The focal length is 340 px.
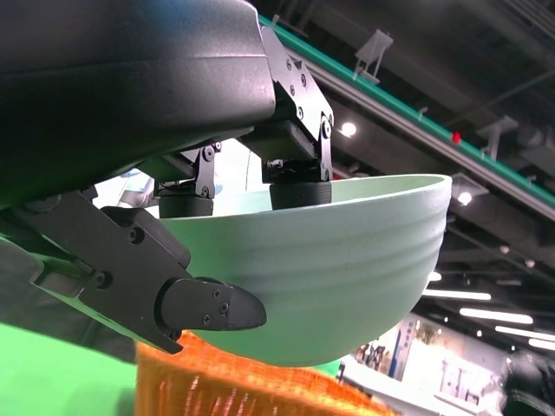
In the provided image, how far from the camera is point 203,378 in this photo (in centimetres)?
28.5

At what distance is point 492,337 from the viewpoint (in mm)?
5707

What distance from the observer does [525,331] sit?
5793mm

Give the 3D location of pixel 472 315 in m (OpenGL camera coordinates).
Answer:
(3.264, -1.834, -5.795)

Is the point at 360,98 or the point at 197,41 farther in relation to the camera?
the point at 360,98

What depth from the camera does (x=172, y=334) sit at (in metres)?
0.11

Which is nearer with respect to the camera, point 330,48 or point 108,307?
point 108,307

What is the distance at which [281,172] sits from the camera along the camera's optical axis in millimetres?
177

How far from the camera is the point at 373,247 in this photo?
0.495ft

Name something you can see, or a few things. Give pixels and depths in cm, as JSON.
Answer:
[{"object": "bowl", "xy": [347, 261], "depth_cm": 15.0}, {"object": "orange basket", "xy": [226, 385], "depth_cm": 27.9}]

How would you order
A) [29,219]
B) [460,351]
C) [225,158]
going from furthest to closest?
[460,351] → [225,158] → [29,219]

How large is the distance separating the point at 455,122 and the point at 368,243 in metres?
4.39

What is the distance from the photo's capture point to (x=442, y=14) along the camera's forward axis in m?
2.94

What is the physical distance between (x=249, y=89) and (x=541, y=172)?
4529 millimetres

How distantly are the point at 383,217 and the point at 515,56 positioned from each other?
379.7 cm

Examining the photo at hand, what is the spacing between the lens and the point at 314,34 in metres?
3.42

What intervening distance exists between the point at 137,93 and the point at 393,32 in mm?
3729

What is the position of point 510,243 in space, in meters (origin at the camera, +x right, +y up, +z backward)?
(3.339, -0.514, -4.925)
